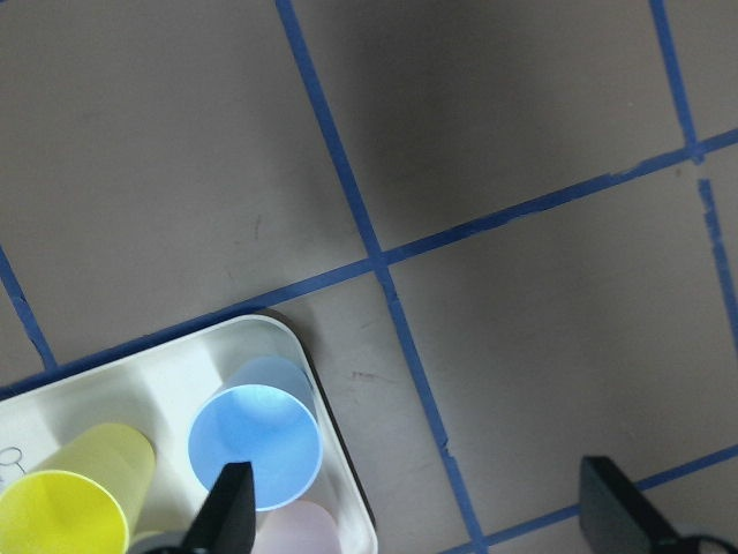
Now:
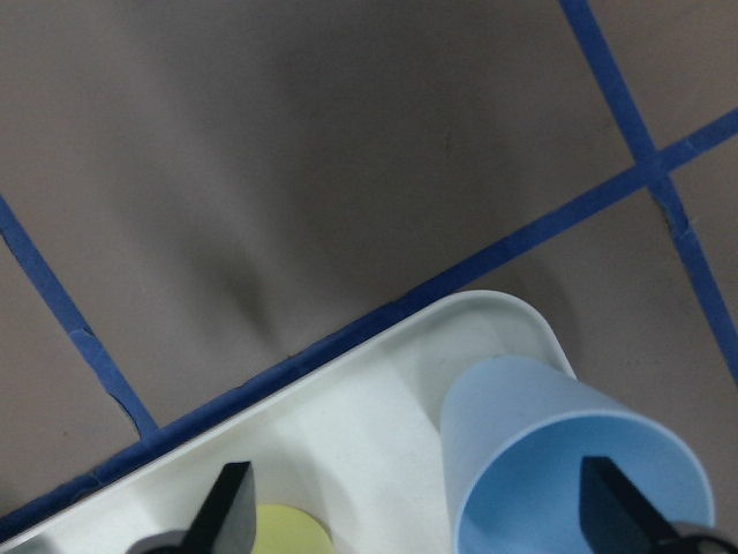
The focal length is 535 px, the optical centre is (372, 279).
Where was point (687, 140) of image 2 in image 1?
[401, 248]
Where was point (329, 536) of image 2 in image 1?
[153, 450]
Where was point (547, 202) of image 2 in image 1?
[313, 270]
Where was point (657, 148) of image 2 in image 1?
[382, 250]
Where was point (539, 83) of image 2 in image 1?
[315, 201]
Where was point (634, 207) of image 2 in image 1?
[365, 281]
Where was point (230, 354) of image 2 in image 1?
[108, 328]
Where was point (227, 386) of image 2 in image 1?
[104, 346]
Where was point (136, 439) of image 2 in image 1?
[42, 369]
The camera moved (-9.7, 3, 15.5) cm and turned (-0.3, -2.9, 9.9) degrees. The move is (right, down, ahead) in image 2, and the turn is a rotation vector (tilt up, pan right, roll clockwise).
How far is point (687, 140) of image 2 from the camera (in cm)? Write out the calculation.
In image 1: (401, 248)
Lens distortion: small
With the camera's turn undone = (401, 248) rotated by (0.3, 2.9, -9.9) degrees = (422, 238)
Shift in x = 422 − 687 = -265 px
Pixels from centre = 422 − 372 = 50 px
Depth = (focal length × move right − pixels from centre × move ahead) ÷ shift = (535 × (-9.7) − 50 × 15.5) ÷ (-265) = (-5189.5 − 775) ÷ (-265) = -5964.5 ÷ (-265) = 22.5 cm
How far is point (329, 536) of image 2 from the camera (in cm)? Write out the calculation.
In image 1: (153, 450)
Lens distortion: small
With the camera's turn undone = (153, 450) rotated by (0.3, 2.9, -9.9) degrees = (216, 476)
Shift in x = 216 − 329 = -113 px
Pixels from centre = 216 − 372 = -156 px
Depth = (focal length × move right − pixels from centre × move ahead) ÷ shift = (535 × (-9.7) − (-156) × 15.5) ÷ (-113) = (-5189.5 − (-2418)) ÷ (-113) = -2771.5 ÷ (-113) = 24.5 cm
